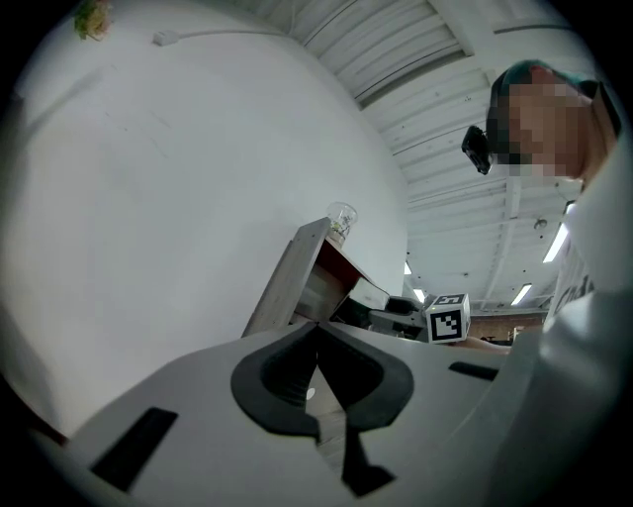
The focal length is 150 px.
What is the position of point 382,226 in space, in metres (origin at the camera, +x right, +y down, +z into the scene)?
(0.419, -0.164, 0.893)

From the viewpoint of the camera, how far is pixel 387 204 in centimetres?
100.3

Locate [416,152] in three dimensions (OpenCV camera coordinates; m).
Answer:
(1.098, -1.081, 1.268)

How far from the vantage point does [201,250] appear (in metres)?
0.287

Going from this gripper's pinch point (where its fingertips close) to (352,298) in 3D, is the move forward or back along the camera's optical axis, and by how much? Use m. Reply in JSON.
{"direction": "forward", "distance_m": 0.197}

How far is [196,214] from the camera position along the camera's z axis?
28.3cm

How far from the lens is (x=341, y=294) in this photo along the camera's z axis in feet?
1.860

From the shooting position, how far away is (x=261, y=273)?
0.375m

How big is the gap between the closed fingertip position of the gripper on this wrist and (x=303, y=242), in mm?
285

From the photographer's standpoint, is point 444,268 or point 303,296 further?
point 444,268

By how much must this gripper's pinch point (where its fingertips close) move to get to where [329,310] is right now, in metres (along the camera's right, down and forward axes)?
(0.042, 0.157, 0.407)

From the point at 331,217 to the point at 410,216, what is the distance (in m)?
2.206

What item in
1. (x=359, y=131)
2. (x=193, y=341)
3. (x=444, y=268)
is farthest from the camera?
(x=444, y=268)

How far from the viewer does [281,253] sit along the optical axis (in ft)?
1.372

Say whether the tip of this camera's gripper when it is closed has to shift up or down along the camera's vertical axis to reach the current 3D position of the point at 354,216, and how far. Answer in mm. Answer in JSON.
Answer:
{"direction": "up", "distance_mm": 154}

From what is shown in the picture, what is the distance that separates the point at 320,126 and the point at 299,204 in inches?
19.25

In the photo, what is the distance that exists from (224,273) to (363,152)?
1050 millimetres

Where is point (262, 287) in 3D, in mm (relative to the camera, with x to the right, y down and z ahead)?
(-139, 93, 371)

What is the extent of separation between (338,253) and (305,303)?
0.194 m

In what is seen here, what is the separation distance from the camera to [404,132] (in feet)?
3.762

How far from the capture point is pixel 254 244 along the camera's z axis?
37.2cm

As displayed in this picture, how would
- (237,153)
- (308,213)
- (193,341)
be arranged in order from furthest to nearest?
(308,213) → (237,153) → (193,341)

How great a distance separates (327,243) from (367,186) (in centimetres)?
66.0

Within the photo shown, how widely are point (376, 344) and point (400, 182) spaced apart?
1755mm

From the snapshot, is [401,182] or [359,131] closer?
[359,131]

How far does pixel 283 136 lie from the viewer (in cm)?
45.7

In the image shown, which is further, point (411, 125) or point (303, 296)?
point (411, 125)
